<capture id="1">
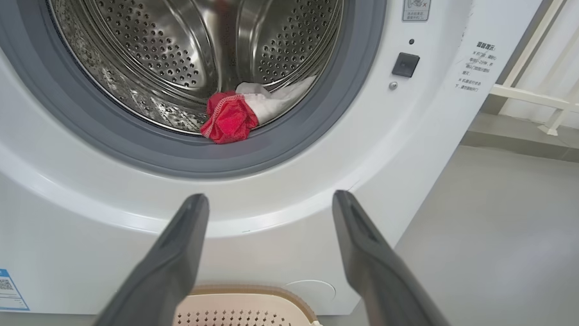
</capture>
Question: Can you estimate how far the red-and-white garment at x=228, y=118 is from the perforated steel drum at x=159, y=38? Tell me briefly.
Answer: About 33.7 cm.

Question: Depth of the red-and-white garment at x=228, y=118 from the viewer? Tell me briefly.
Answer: 37.8 cm.

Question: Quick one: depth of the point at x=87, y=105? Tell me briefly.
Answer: Looks like 30.7 cm.

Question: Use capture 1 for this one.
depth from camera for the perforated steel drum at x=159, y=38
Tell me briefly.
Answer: Somewhere near 59.7 cm.

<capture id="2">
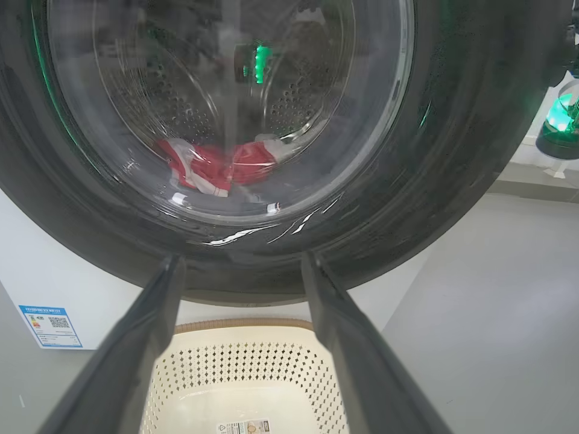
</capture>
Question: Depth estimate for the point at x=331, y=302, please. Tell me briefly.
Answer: 8.1 cm.

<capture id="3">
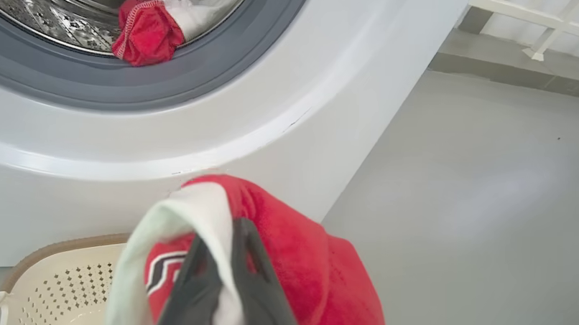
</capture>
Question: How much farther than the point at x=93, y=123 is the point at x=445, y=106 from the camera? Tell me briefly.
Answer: Roughly 91.8 cm farther from the camera.

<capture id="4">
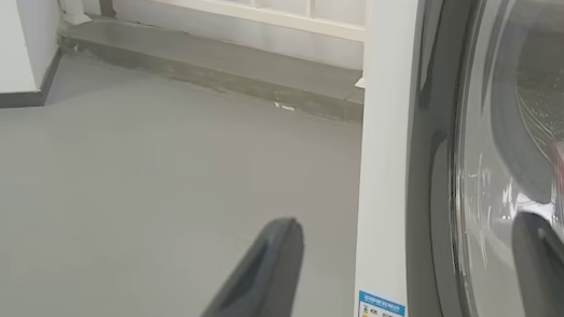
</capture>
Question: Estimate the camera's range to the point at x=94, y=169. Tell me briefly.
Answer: Maybe 135.6 cm.

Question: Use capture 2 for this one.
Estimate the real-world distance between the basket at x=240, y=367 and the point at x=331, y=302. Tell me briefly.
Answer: Roughly 45.7 cm.

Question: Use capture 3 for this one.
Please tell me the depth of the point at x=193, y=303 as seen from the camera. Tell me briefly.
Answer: 6.8 cm.

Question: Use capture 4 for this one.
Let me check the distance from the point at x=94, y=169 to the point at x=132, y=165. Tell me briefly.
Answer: Around 8.0 cm.

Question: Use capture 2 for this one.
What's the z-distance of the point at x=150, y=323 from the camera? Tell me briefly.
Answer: 7.0 cm or so.

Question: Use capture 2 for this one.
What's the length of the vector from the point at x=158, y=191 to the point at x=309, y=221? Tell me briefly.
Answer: ~18.1 cm

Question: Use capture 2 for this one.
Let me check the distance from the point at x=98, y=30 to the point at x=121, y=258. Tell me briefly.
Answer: About 23.2 cm.

